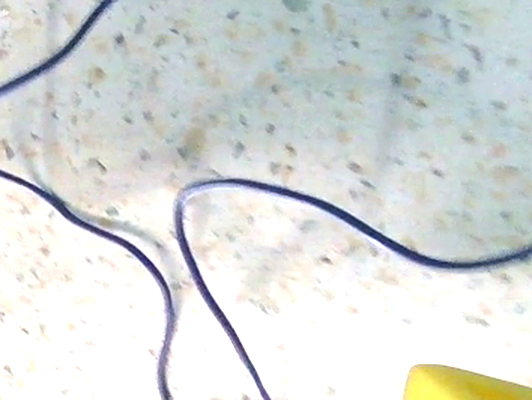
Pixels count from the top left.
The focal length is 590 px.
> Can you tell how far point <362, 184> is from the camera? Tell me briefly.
Roughly 117 millimetres.
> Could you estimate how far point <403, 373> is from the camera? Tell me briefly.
Depth: 129 millimetres.
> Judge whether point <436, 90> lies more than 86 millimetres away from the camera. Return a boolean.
True
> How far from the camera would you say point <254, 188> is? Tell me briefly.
Maybe 120 millimetres.
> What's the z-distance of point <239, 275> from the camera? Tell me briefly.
The camera is 127 millimetres from point <239, 275>.
